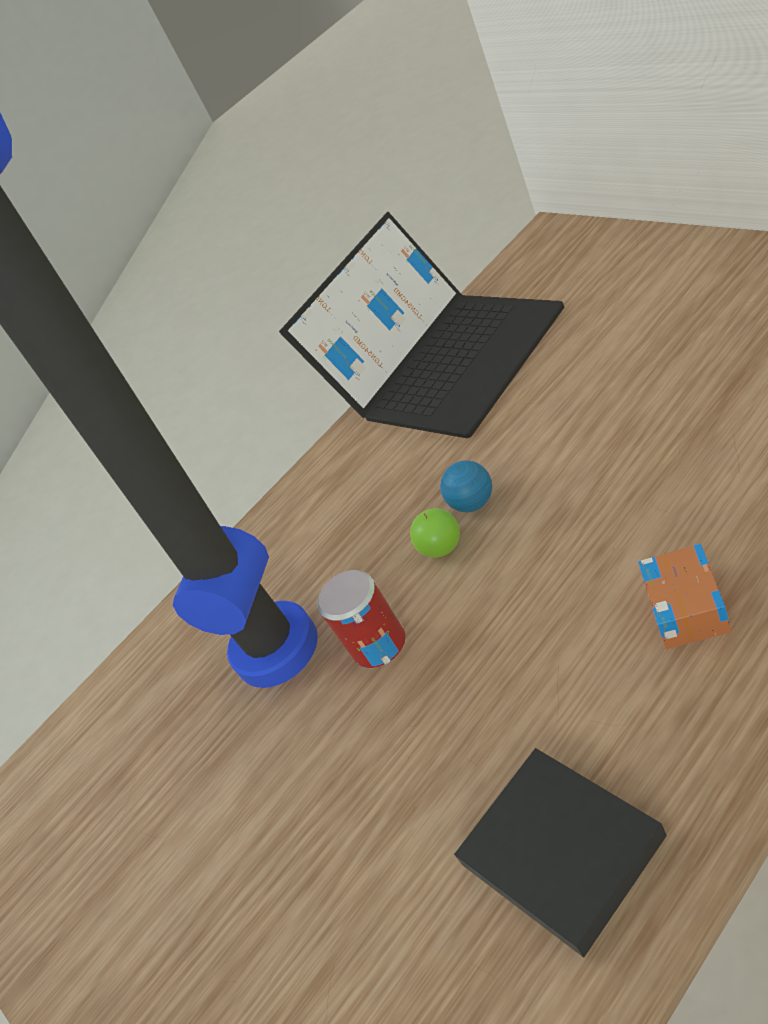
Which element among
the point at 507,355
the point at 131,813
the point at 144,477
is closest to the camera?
the point at 144,477

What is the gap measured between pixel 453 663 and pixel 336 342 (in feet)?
1.990

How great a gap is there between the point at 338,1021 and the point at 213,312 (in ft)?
10.991

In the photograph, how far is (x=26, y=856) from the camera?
3.895ft

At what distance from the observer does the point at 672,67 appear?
135.8cm

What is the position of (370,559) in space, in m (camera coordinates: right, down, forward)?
(-0.019, 0.065, 1.307)

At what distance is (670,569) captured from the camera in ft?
3.421

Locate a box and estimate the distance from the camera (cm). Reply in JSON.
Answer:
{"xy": [684, 596], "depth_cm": 101.2}

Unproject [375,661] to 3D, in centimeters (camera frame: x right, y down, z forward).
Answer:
(-1.0, 18.2, 115.8)

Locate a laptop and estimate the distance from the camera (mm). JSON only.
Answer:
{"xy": [414, 337], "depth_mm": 1584}

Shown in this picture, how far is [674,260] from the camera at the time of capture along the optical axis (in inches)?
58.89

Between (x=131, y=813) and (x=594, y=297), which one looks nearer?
(x=131, y=813)

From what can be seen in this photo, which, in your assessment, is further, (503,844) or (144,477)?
(144,477)

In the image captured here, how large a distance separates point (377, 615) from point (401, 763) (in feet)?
0.562

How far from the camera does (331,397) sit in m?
3.162

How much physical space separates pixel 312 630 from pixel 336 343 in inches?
19.82

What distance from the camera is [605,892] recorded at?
33.70 inches

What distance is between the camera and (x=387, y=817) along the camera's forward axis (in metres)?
1.026

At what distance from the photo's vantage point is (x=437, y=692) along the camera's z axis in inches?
43.78
